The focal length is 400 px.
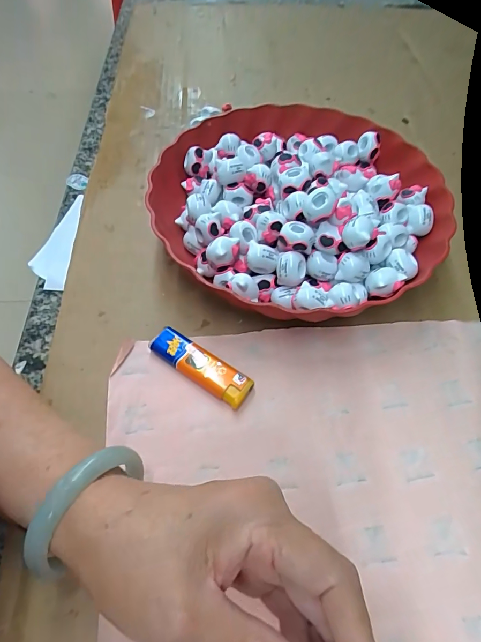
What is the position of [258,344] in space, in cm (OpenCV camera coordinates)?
(1.4, 1.8, 29.8)

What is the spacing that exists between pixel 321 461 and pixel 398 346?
0.110m

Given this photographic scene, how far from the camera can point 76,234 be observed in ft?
1.203

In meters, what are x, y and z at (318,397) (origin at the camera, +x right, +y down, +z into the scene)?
(0.055, 0.053, 0.276)

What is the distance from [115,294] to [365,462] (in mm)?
226

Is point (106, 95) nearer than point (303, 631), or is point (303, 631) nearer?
point (303, 631)

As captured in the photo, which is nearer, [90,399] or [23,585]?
[23,585]

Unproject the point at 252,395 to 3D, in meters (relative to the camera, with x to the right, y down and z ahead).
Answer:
(0.008, 0.052, 0.277)

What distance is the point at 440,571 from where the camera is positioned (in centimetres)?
22.2

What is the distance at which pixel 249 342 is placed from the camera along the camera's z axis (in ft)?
0.982

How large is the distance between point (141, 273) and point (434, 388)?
0.811ft

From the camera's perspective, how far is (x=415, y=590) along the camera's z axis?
217mm

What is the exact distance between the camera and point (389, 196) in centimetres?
32.5

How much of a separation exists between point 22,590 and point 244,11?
0.783m

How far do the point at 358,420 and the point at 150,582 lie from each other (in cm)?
17.0

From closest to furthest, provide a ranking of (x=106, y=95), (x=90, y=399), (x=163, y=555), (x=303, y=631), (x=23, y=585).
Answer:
(x=163, y=555) → (x=303, y=631) → (x=23, y=585) → (x=90, y=399) → (x=106, y=95)

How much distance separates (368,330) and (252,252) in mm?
108

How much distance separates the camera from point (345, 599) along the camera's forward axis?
142 mm

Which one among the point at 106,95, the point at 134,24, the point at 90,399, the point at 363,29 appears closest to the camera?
the point at 90,399

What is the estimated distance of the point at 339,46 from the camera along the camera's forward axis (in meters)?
0.457

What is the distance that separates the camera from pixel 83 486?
0.180 meters

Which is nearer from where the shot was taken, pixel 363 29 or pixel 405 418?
pixel 405 418

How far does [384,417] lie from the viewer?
271 mm
